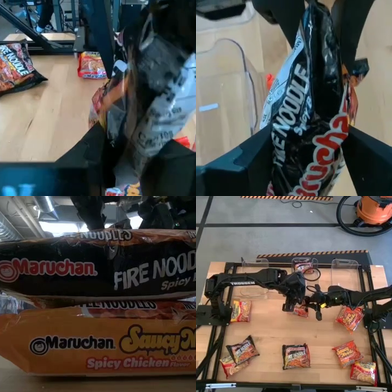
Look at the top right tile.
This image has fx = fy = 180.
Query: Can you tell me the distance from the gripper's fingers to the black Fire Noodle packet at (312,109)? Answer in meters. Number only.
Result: 0.032
